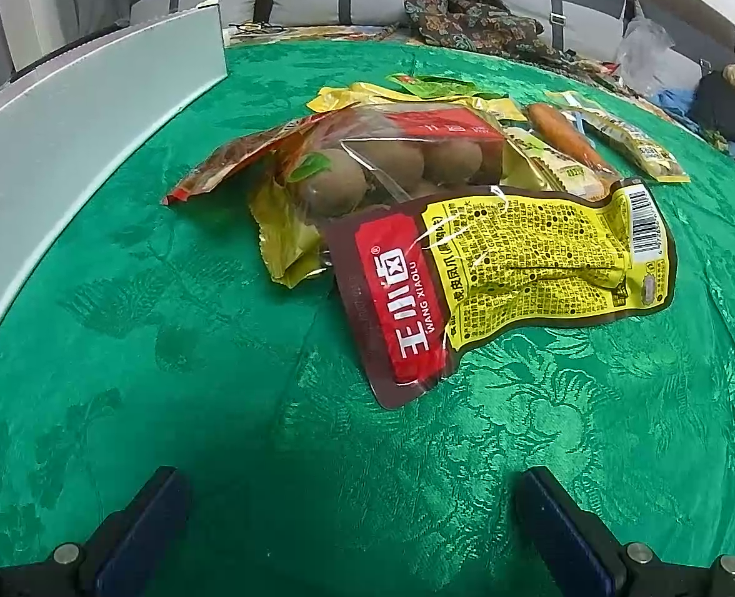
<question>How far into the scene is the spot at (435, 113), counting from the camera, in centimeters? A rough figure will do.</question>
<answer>It's roughly 15 centimeters from the lens.</answer>
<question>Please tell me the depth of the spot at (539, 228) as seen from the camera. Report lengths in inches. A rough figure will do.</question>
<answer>It's roughly 5 inches from the lens.</answer>
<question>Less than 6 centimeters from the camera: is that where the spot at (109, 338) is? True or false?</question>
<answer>False</answer>
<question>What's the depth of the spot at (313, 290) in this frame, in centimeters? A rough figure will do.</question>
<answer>About 16 centimeters.</answer>
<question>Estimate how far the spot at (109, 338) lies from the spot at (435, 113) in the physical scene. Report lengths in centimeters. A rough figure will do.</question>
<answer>About 17 centimeters, straight-line.</answer>
